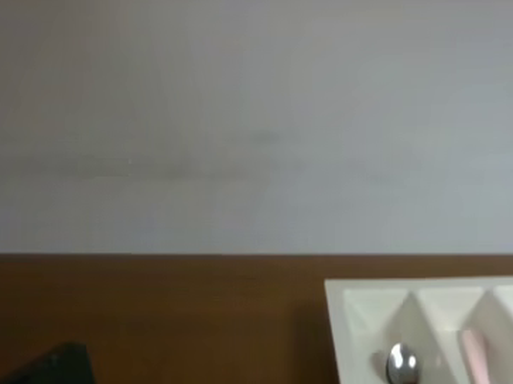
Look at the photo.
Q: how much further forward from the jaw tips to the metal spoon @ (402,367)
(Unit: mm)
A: 233 millimeters
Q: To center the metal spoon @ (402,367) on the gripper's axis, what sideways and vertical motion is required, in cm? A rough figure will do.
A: 8 centimeters right; 24 centimeters down
